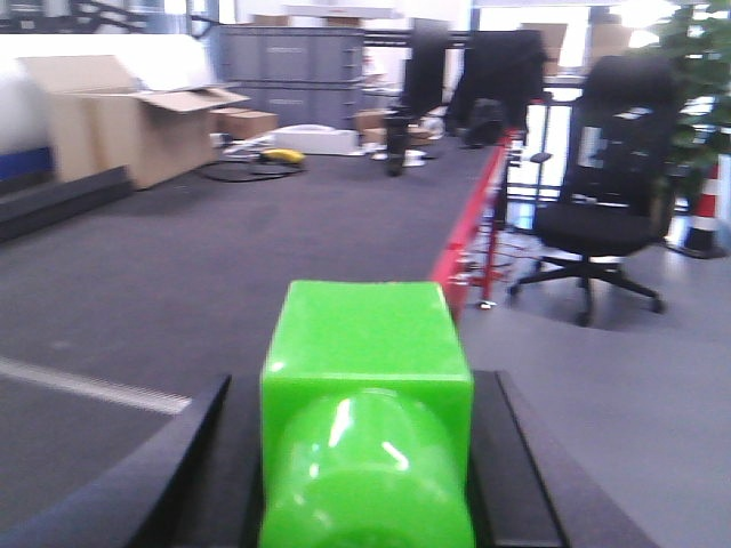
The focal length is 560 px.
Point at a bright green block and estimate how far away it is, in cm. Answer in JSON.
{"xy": [367, 377], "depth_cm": 9.0}
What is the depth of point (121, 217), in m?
1.312
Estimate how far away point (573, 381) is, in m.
1.951
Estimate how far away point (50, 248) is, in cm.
112.1
